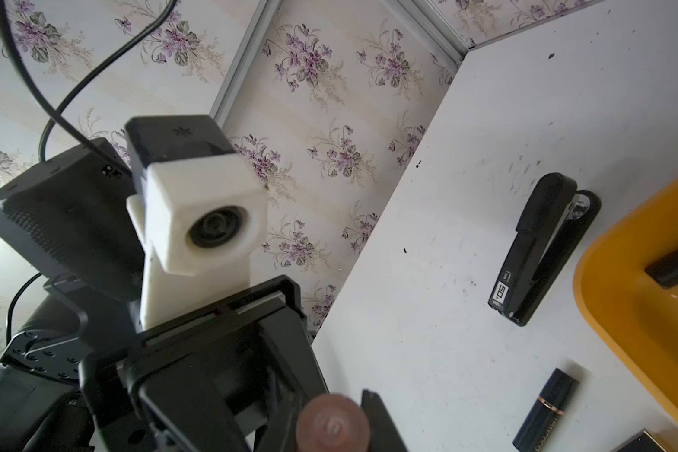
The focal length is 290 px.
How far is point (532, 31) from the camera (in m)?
0.481
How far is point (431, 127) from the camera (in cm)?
62.2
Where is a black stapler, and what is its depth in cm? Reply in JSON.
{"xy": [561, 211], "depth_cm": 29.4}
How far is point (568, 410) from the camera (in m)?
0.262
